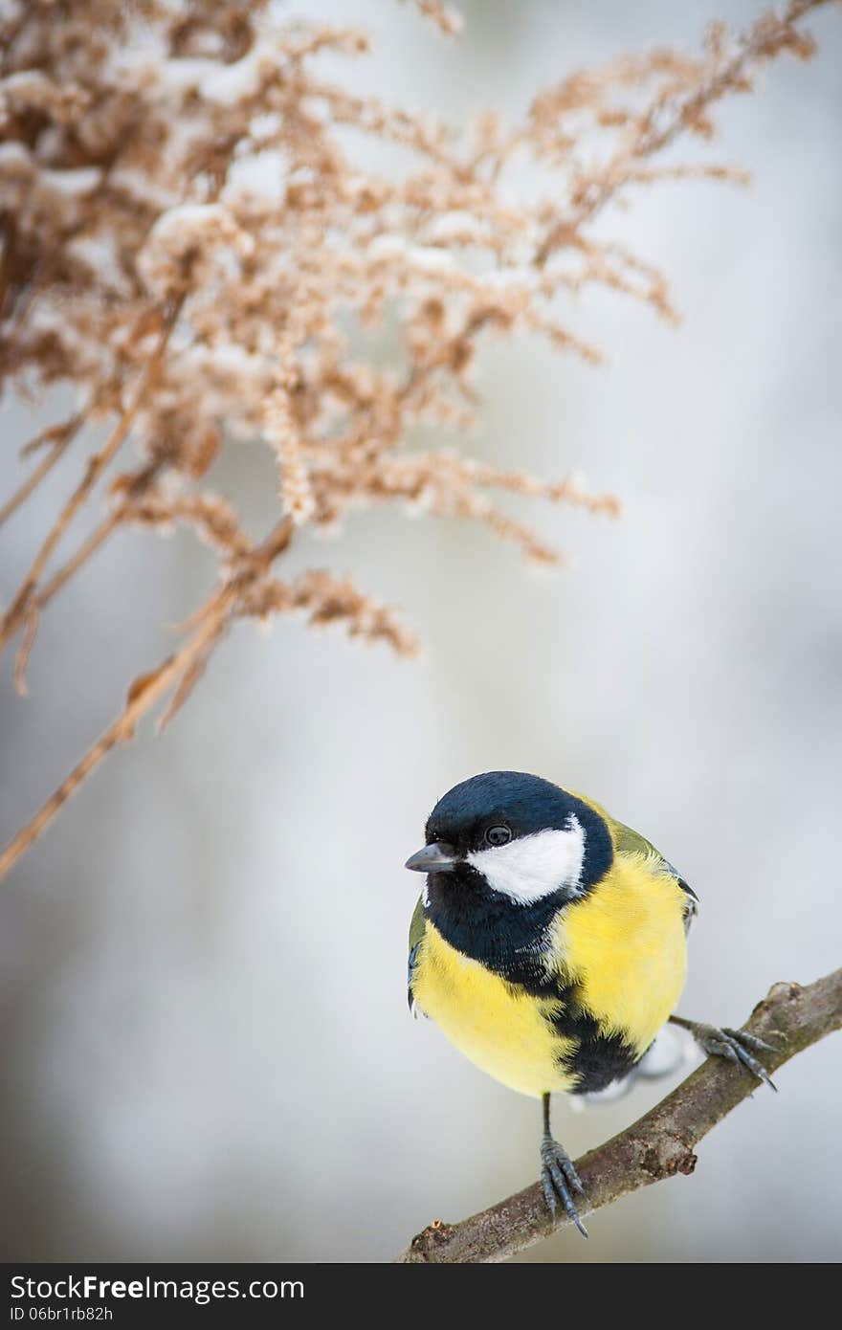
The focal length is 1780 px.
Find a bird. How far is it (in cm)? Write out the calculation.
Location: (554, 947)
Endpoints: (477, 776), (586, 1234)
Size in pixels = √((586 − 477)² + (1234 − 776)²) = 471 px
Physical size ≈ 9.4 cm
Distance = focal length × physical size / size in pixels = 1780 × 9.4 / 471 = 35.5 cm
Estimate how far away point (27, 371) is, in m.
0.399
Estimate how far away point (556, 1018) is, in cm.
35.4
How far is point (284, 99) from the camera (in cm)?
36.5
